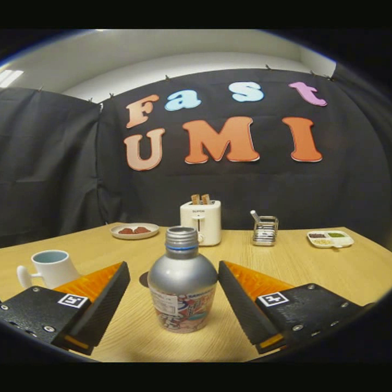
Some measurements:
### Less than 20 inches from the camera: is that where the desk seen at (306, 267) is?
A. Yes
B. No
A

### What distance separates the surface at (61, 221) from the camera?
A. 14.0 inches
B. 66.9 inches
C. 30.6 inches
C

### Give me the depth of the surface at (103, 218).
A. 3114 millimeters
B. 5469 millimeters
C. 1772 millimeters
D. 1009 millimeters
D

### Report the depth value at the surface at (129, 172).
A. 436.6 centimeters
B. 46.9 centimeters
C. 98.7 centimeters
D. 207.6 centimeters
C

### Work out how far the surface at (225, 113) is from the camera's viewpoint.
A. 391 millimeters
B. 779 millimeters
B

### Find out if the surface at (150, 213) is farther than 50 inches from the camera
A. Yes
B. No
B

